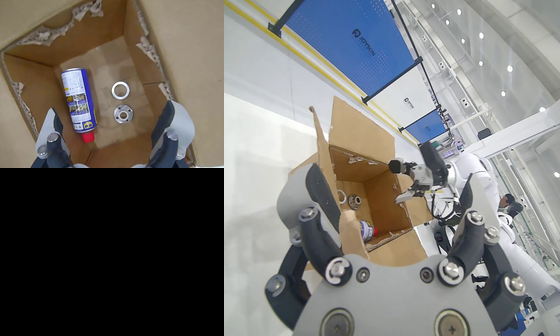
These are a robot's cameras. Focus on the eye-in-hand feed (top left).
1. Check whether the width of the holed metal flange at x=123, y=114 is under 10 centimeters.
Yes
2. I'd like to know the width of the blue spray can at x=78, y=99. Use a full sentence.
The width across the blue spray can at x=78, y=99 works out to 6.0 centimeters.
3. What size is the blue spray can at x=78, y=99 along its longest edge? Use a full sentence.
The physical length of the blue spray can at x=78, y=99 comes to roughly 19.4 centimeters.
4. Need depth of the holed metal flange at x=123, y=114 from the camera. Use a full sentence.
The camera is separated from the holed metal flange at x=123, y=114 by 32.2 centimeters.
